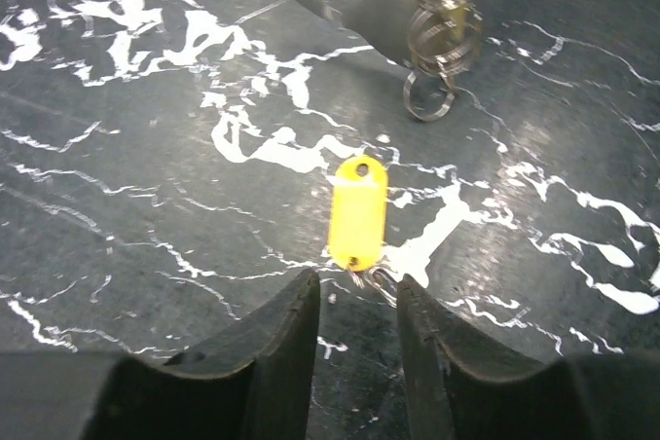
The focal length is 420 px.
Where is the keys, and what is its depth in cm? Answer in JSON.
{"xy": [358, 213], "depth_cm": 17.8}
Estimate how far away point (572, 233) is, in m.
0.178
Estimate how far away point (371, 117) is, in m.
0.185
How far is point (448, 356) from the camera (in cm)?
7.4
